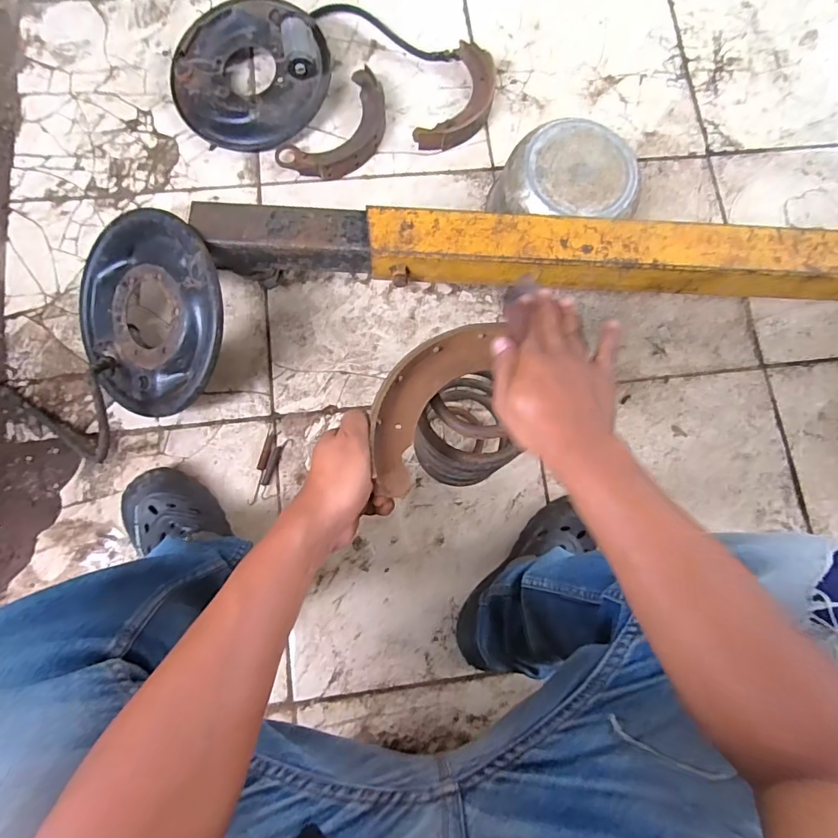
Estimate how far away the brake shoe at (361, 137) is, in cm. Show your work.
Opposite edges: (373, 74), (280, 167)
Actual size parallel to the image plane: about 22.6 cm
Apparent size = sqrt((373 - 280)^2 + (167 - 74)^2) = 132 px
Focal length: about 470 px
Depth = focal length * actual size / apparent size = 470 * 22.6 / 132 = 80.5 cm
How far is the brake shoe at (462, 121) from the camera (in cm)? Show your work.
Opposite edges: (476, 44), (421, 151)
Actual size parallel to the image plane: about 21.2 cm
Apparent size = sqrt((476 - 421)^2 + (151 - 44)^2) = 120 px
Depth = focal length * actual size / apparent size = 470 * 21.2 / 120 = 83.0 cm
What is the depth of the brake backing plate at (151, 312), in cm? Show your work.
Opposite edges: (151, 207), (151, 417)
Actual size parallel to the image plane: about 29.1 cm
Apparent size = 417 - 207 = 210 px
Depth = focal length * actual size / apparent size = 470 * 29.1 / 210 = 65.1 cm
